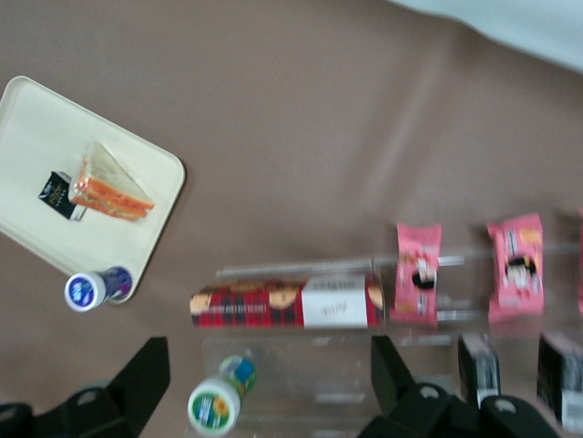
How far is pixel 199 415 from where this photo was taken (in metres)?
0.376

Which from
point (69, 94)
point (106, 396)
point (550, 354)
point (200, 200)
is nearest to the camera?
point (106, 396)

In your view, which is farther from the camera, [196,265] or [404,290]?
[196,265]

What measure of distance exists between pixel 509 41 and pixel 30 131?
0.777 metres

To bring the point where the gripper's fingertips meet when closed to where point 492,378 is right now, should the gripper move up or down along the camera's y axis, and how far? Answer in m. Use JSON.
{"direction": "down", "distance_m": 0.104}

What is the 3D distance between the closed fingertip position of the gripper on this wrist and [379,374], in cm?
5.1

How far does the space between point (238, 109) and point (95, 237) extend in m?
0.326

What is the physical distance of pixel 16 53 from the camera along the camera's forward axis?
0.622 m

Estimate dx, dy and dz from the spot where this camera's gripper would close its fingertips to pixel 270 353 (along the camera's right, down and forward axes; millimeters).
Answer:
(-29, 152, 381)

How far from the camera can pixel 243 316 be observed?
427 millimetres

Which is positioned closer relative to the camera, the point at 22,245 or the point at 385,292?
the point at 385,292

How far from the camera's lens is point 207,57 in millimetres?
550

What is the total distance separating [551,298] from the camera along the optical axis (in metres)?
0.460

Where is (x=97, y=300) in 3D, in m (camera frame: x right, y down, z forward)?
(-0.286, 0.118, 0.505)

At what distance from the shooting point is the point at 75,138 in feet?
1.964

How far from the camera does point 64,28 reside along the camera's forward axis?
0.602 metres

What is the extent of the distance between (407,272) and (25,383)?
695 mm

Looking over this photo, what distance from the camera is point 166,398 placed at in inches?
22.58

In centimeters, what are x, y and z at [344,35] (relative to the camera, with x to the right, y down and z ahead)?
(7.2, -26.9, 50.9)

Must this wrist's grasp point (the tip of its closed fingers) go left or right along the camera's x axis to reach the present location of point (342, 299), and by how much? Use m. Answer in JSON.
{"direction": "right", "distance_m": 0.064}

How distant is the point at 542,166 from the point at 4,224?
0.877m

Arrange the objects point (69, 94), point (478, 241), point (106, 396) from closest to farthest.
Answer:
point (106, 396)
point (478, 241)
point (69, 94)

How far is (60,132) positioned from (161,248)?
0.276 m

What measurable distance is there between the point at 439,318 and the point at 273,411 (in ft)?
0.940

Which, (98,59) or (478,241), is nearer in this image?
(478,241)

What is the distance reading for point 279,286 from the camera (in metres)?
0.449

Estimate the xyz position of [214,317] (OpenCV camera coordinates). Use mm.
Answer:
(-100, 121, 434)
